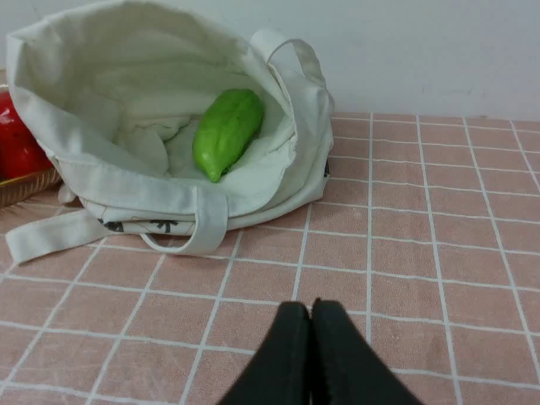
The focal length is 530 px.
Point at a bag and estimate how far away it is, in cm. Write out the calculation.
Location: (80, 152)
Opposite edges: (33, 134), (330, 118)
Size in pixels = √((330 − 33)² + (134 − 118)²) = 297 px
Actual size ≈ 21.3 cm
Depth = focal length × actual size ÷ size in pixels = 530 × 21.3 ÷ 297 = 38.0 cm
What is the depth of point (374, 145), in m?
0.516
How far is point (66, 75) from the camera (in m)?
0.370
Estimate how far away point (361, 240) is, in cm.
39.6
